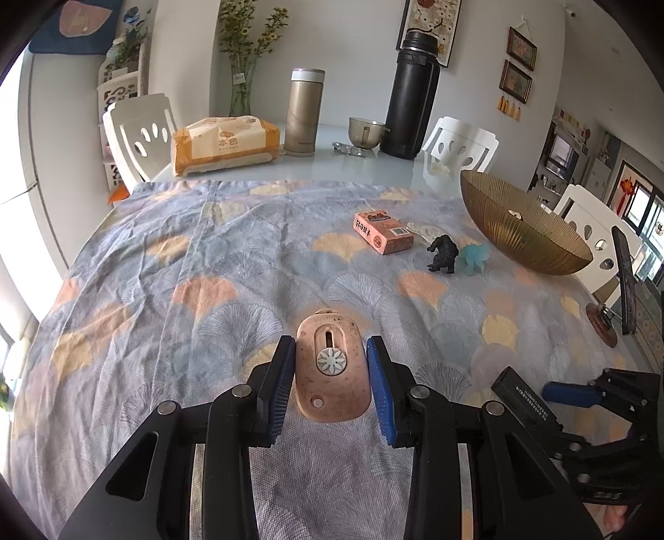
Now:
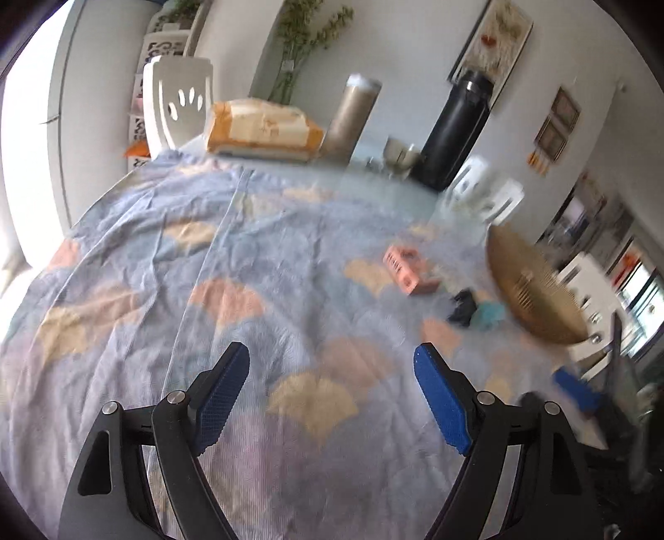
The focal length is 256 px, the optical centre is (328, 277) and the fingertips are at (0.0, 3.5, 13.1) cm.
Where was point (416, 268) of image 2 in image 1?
[384, 227]
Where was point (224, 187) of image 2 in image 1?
[195, 202]
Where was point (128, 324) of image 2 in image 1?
[123, 331]
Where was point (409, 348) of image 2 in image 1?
[386, 303]
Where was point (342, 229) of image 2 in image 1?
[308, 211]
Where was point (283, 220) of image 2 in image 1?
[250, 216]
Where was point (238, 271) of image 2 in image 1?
[212, 267]
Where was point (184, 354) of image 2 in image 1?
[169, 344]
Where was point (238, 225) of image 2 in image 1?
[210, 230]
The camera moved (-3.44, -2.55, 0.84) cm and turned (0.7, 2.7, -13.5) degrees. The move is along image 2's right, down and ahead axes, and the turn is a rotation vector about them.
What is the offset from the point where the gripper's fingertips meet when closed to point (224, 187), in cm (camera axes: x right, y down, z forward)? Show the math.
Same point in image 1: (195, 202)
Lens distortion: too large to triangulate
Depth by eye ≈ 27.1 cm
Right of the camera ≈ -12.3 cm
Down from the camera ≈ -10.6 cm
From the fingertips = (right, down, depth) - fingertips = (-12.3, -10.6, 27.1) - (0.0, 3.5, 13.1) = (-12.3, -14.1, 14.0) cm
Would the fingertips close on that exact spot? no
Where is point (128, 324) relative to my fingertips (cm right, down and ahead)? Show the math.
Same point in image 1: (123, 331)
Lens distortion: too large to triangulate
Depth by eye ≈ 12.3 cm
Right of the camera ≈ -12.6 cm
Down from the camera ≈ 3.0 cm
From the fingertips = (right, down, depth) - fingertips = (-12.6, 3.0, 12.3) - (0.0, 3.5, 13.1) = (-12.6, -0.5, -0.8) cm
Would the fingertips close on that exact spot? no
